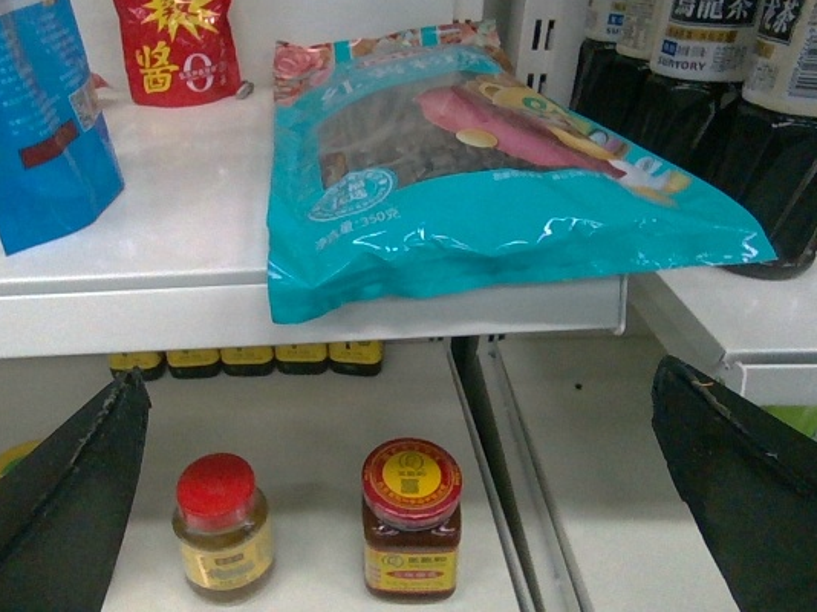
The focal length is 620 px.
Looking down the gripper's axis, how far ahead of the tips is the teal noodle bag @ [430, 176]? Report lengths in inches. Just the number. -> 7
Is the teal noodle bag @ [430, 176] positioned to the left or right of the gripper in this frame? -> right
